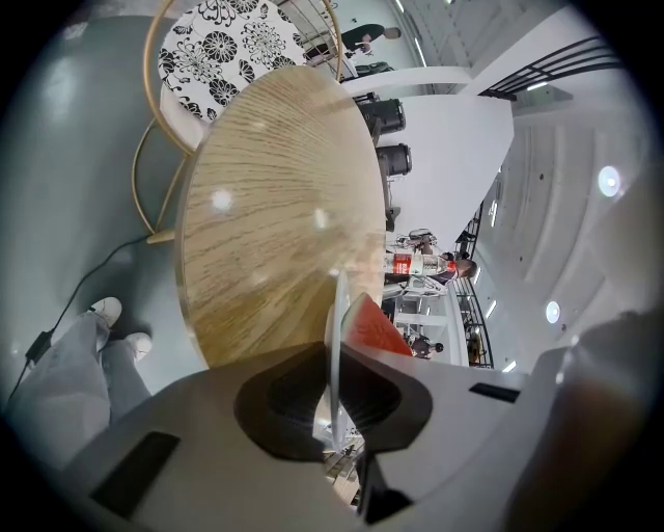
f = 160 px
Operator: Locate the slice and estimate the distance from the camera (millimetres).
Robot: (366, 323), 130 mm
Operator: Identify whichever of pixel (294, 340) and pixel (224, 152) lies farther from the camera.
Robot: pixel (294, 340)
